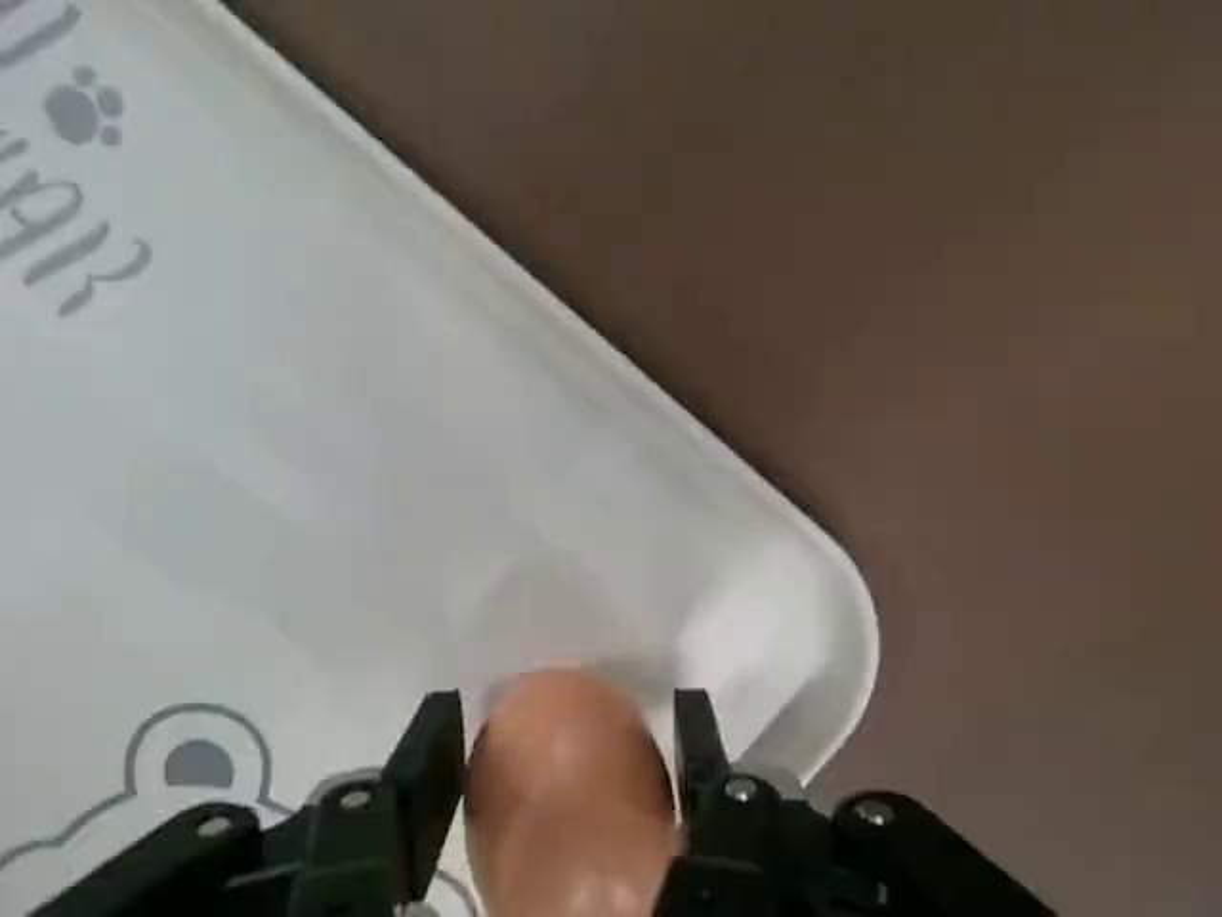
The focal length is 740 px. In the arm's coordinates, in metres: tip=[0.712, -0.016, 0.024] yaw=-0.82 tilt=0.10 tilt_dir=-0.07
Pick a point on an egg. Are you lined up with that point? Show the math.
Egg: at (569, 803)
Where the gripper would land: (572, 720)
Error right in the picture: about -0.001 m
Error up in the picture: about -0.004 m
Picture right, in the arm's axes = (cos(yaw), sin(yaw)) = (cos(-0.82), sin(-0.82)) = (0.682, -0.731)
Picture up, in the arm's axes = (-sin(yaw), cos(yaw)) = (0.731, 0.682)
Move = error right * picture right + error up * picture up = -0.001 * (0.682, -0.731) + (-0.004) * (0.731, 0.682) = (-0.004, -0.002) m
New position = tip + move = (0.712, -0.016) + (-0.004, -0.002) = (0.708, -0.018) m
Length of the move = sqrt((-0.004)^2 + (-0.002)^2) = 0.004 m
Lined up (within 0.02 m)? 0.004 < 0.02, so yes
